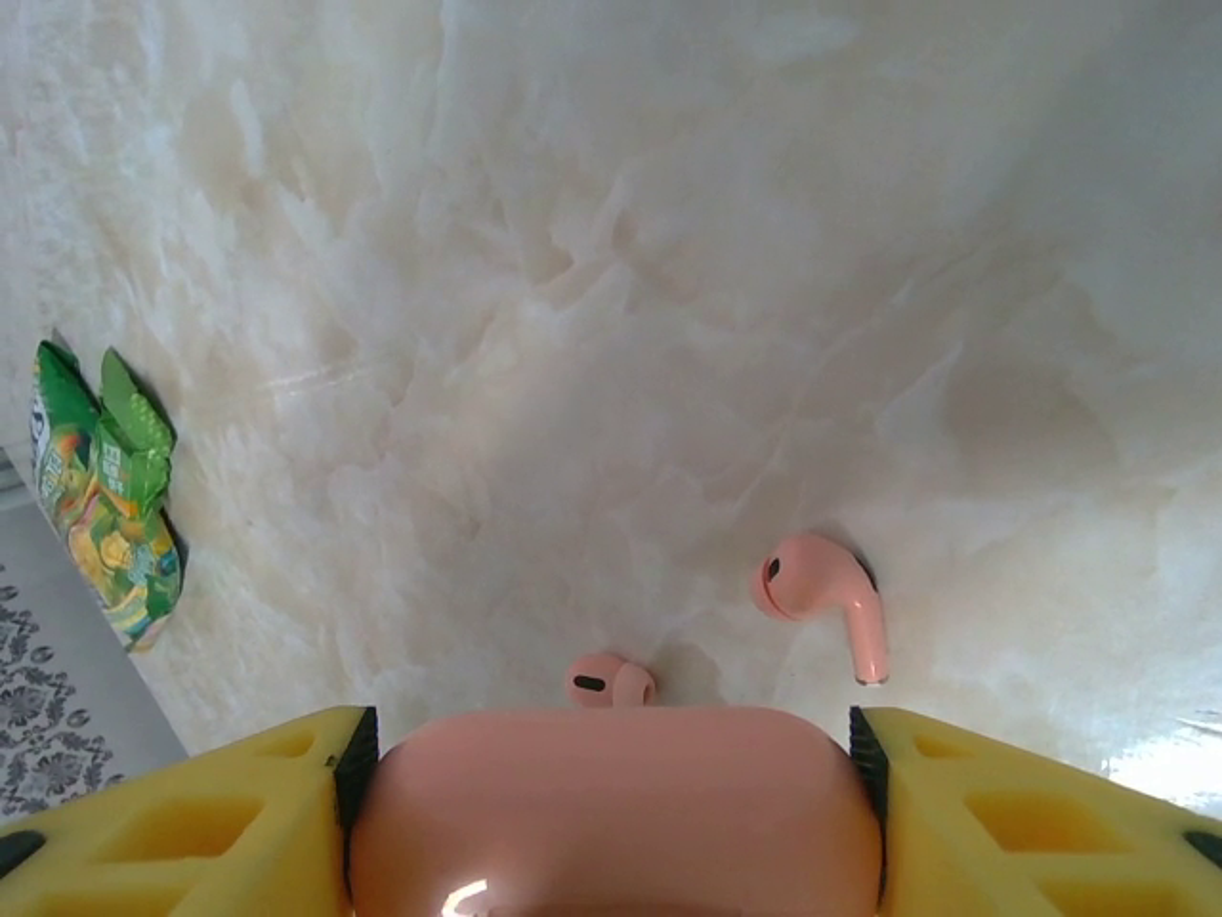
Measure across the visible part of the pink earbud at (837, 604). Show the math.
Physical span ≈ 2.6 cm
Edges: (770, 556), (885, 638)
Span in pixels = √((885 - 770)² + (638 - 556)²) = 141 px
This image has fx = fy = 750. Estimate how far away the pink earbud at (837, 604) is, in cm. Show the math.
Depth = focal length · physical span / span in pixels = 750 · 2.6 / 141 = 13.8 cm
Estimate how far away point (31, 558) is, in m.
0.620
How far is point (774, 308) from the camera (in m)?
0.135
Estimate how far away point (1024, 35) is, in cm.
9.8
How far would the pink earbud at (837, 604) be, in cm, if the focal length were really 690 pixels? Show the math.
Depth = focal length · physical span / span in pixels = 690 · 2.6 / 141 = 12.7 cm
